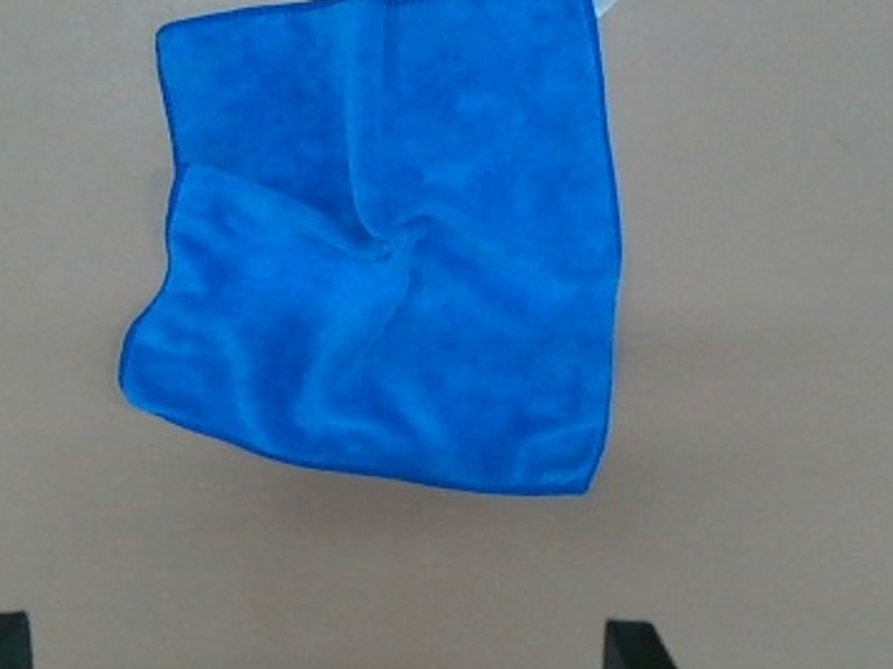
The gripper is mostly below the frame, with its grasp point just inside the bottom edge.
The horizontal and vertical correction to target the fluffy blue towel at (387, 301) is 1.3 cm right and 0.8 cm up.
